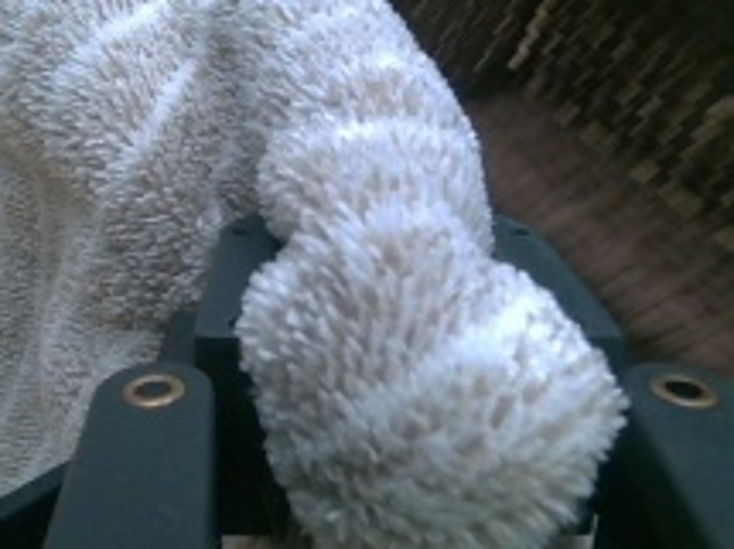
3D distance between the spot at pixel (650, 66) and the spot at pixel (701, 400)	305 millimeters
nearer of the spot at pixel (138, 465) and the spot at pixel (650, 66)	The spot at pixel (138, 465)
the spot at pixel (138, 465) to the spot at pixel (247, 141) straight line	53 millimeters
the spot at pixel (486, 56) depth	365 millimeters
the spot at pixel (701, 400) z-depth	75 millimeters
3D dist the spot at pixel (585, 151) to the spot at pixel (486, 56)	67 millimeters
